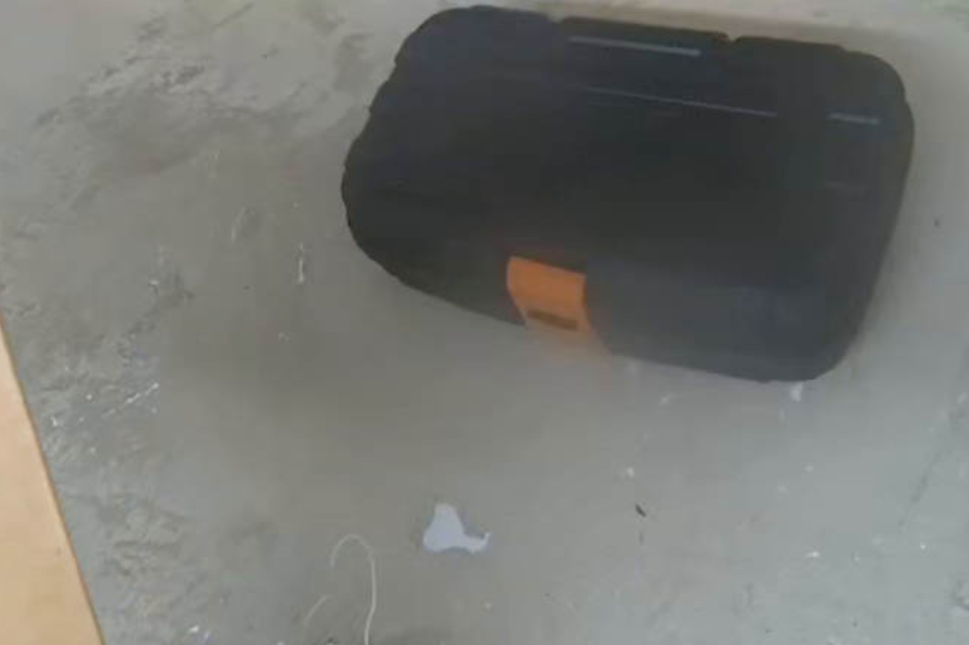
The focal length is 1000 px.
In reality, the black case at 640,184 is 14.7 cm wide.
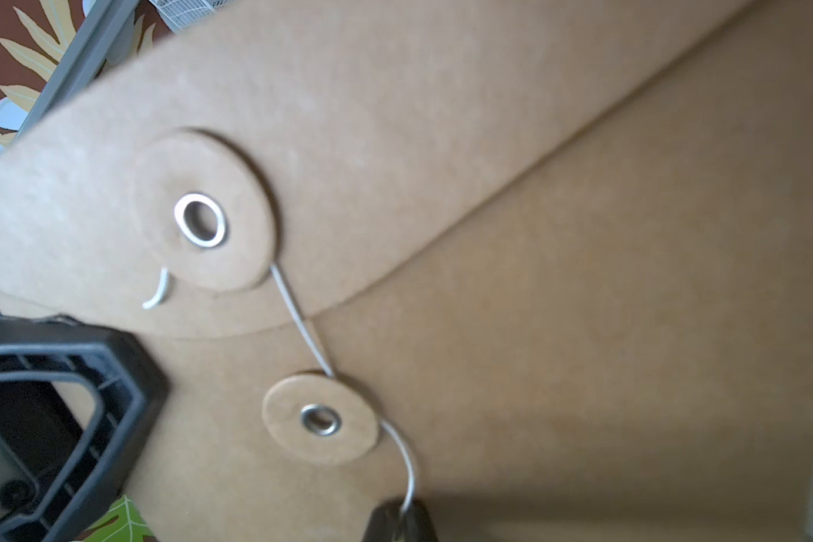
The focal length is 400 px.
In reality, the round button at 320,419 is 2.3 cm wide.
